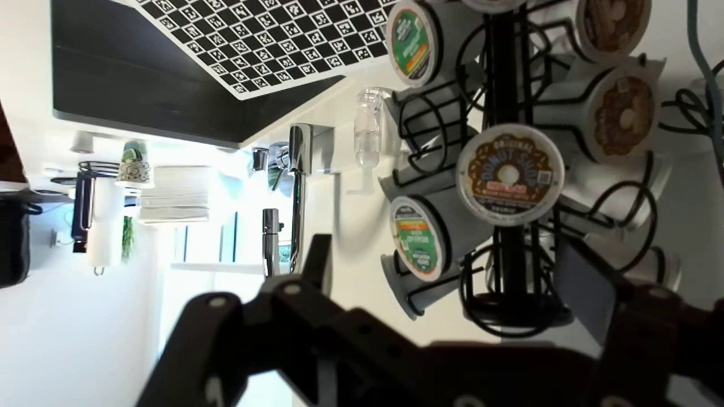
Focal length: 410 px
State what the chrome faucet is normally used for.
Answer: It is used to turn on and direct running water into a sink.
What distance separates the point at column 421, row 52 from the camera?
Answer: The depth of the point at column 421, row 52 is 24.8 centimeters.
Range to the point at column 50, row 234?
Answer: From the lens, the point at column 50, row 234 is about 242.6 centimeters away.
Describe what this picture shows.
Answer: A black wire carousel holding coffee pods stands on a white kitchen counter near a sink and a black-and-white patterned board, with dark gripper parts in the foreground.
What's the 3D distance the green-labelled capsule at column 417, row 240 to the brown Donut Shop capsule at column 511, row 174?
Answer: The Euclidean distance from the green-labelled capsule at column 417, row 240 to the brown Donut Shop capsule at column 511, row 174 measures 6.5 centimeters.
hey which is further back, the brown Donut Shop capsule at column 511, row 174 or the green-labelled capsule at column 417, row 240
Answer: Depth comparison of the brown Donut Shop capsule at column 511, row 174 and the green-labelled capsule at column 417, row 240: the farther is the green-labelled capsule.
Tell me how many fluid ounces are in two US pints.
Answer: There are 32 US fluid ounces in two US pints.
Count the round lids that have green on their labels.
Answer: Two
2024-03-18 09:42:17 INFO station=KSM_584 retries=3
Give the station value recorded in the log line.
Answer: KSM_584
